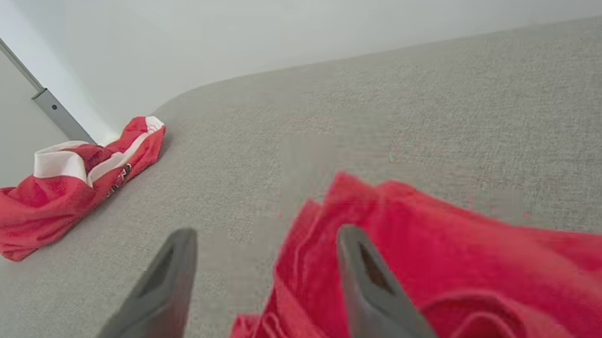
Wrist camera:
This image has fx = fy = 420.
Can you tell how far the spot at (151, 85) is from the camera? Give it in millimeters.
884
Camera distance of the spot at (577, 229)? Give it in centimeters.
16.2
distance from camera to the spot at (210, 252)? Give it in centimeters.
25.1
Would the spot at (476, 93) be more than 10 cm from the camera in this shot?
Yes.
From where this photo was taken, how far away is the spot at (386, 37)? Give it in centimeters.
55.8
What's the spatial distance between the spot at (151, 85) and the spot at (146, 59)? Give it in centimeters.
6.4
